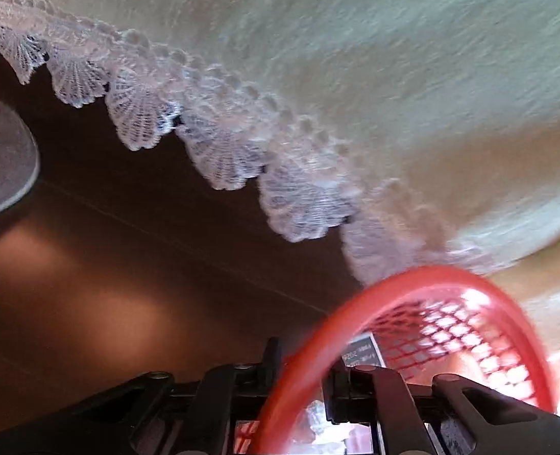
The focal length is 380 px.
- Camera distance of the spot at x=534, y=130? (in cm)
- 16 centimeters.
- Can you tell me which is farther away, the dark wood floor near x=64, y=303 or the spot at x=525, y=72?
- The dark wood floor near x=64, y=303.
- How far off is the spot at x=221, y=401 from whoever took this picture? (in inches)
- 3 inches.
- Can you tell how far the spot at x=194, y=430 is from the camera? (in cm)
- 6 centimeters.
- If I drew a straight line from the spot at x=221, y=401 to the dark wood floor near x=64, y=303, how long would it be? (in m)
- 0.21 meters.
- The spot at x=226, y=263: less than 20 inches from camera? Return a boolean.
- True
